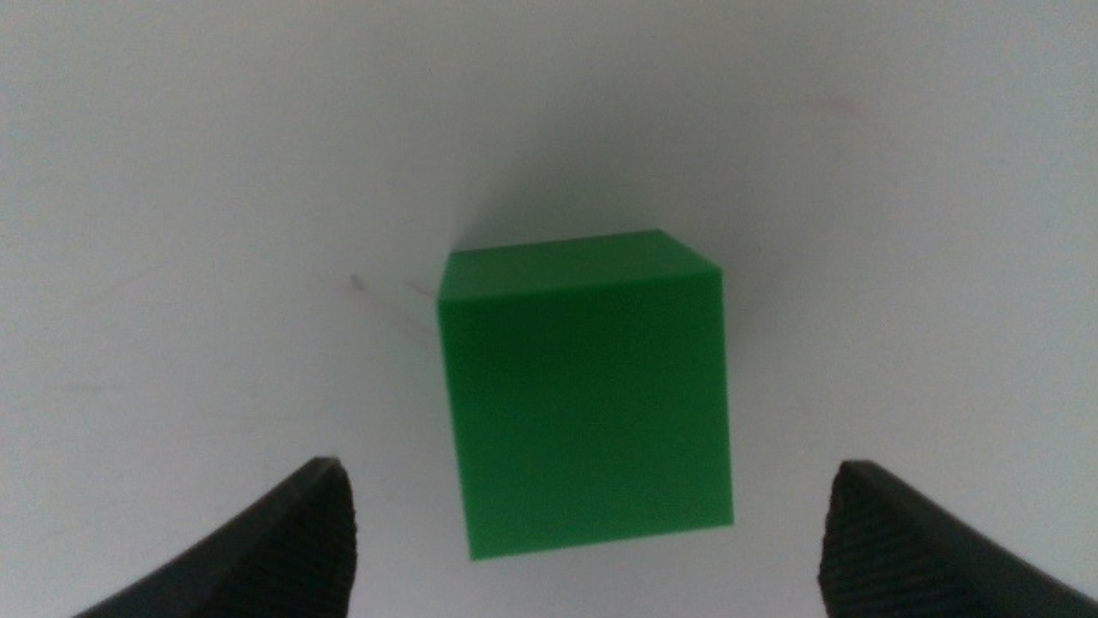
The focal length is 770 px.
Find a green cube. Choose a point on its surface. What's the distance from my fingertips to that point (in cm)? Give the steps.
Where the fingertips would meet: at (585, 522), depth ≈ 11.9 cm
Green cube: at (580, 320), depth ≈ 12.9 cm
Ahead = object depth - fingertip depth = 12.9 - 11.9 = 1.0 cm
Right of the fingertips ≈ 0.0 cm
Down from the fingertips ≈ -3.1 cm
Straight-line distance = √(ahead² + right² + down²) = √(1.0² + 0.0² + (-3.1)²) = 3.3 cm
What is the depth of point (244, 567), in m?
0.084
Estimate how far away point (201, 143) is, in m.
0.165
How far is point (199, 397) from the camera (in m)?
0.177
